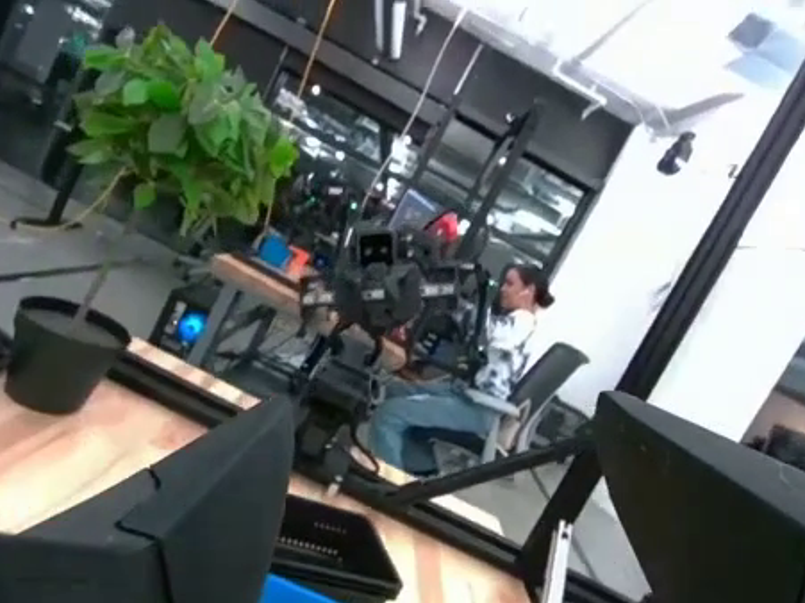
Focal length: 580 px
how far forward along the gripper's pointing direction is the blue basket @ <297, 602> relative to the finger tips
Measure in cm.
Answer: approximately 24.5 cm
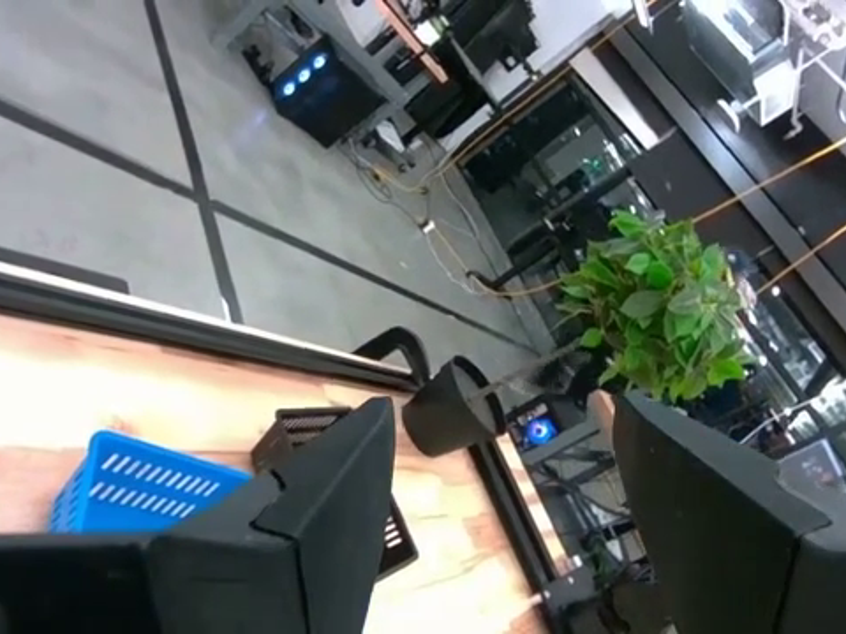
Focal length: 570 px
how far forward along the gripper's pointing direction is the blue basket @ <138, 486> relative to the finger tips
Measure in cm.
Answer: approximately 20.2 cm
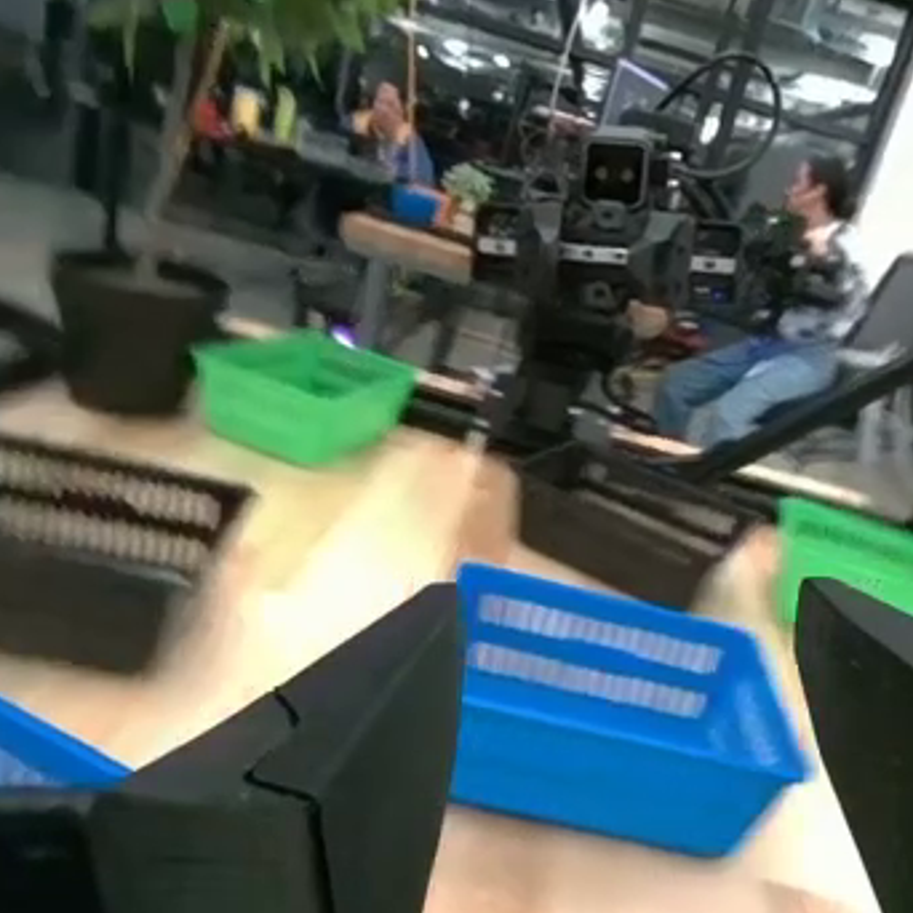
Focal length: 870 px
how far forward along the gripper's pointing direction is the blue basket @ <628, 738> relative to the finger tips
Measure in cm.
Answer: approximately 16.3 cm
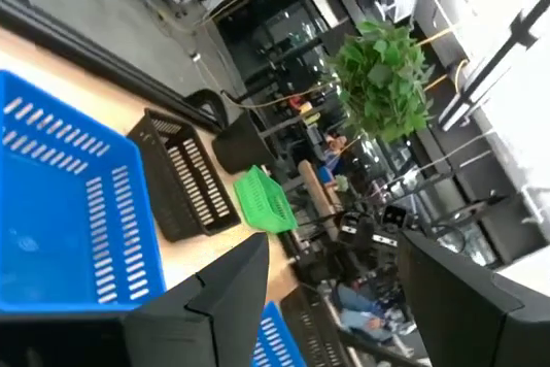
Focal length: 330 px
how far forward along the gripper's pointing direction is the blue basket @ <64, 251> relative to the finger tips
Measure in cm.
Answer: approximately 11.6 cm
